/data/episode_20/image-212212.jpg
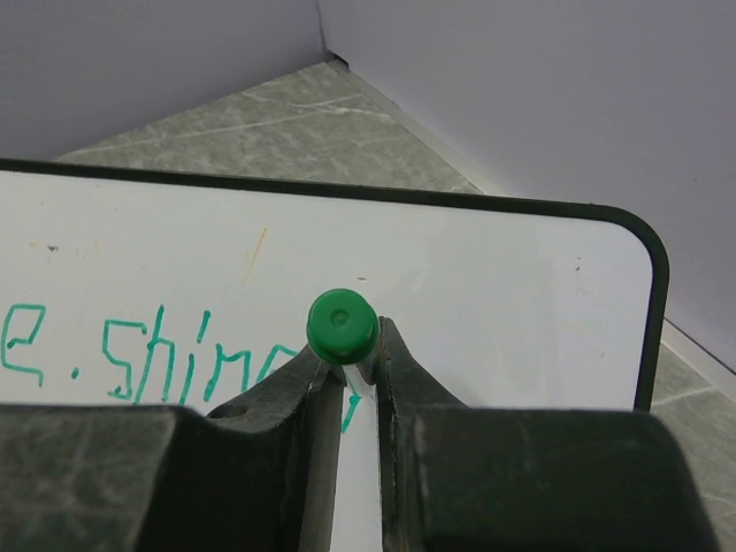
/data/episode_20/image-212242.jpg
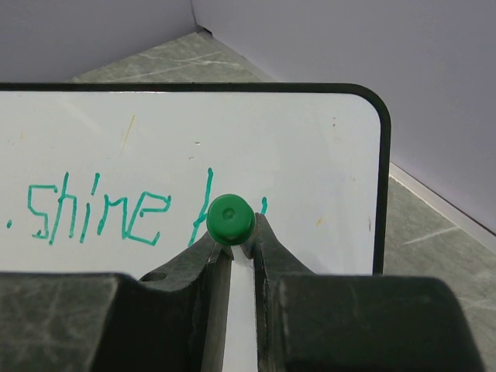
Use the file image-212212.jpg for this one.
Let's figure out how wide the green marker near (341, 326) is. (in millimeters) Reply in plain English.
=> The estimated width of the green marker near (341, 326) is 15 millimetres.
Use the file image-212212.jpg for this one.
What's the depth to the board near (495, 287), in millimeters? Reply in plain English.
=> Relative to the camera, the board near (495, 287) sits at a depth of 181 millimetres.
